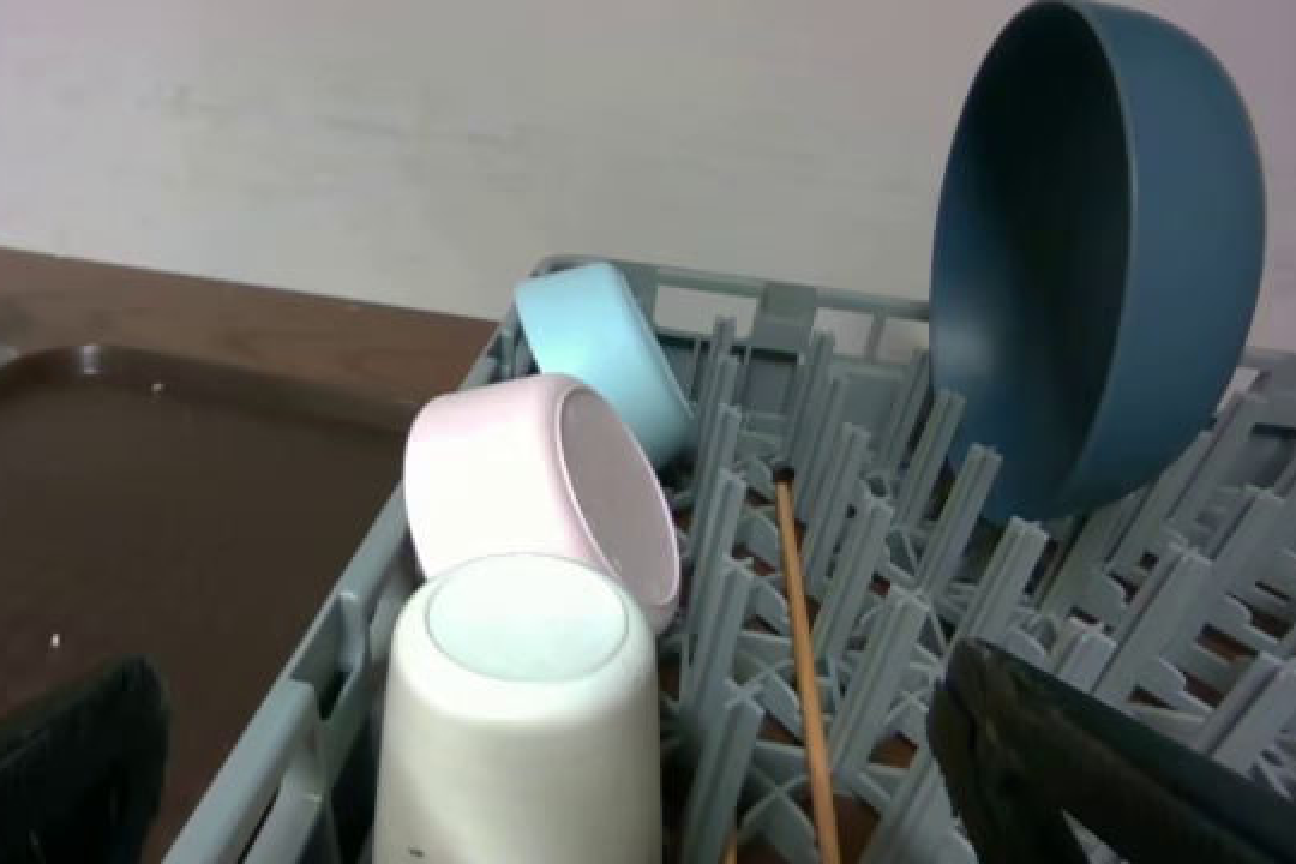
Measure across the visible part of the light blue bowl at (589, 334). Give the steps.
Physical size ≈ 9.6 cm
Opposite edges: (558, 275), (653, 464)
Apparent size = sqrt((653 - 558)^2 + (464 - 275)^2) = 212 px
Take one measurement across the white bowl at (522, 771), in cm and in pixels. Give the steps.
Physical size ≈ 5.6 cm
Opposite edges: (385, 709), (656, 709)
Apparent size = 656 - 385 = 271 px
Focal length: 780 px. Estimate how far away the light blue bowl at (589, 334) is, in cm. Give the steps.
Depth = focal length * physical size / apparent size = 780 * 9.6 / 212 = 35.3 cm
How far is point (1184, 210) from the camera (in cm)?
21.6
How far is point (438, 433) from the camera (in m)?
0.26
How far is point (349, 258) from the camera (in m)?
0.63
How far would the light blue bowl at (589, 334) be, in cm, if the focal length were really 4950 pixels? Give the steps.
Depth = focal length * physical size / apparent size = 4950 * 9.6 / 212 = 224.2 cm
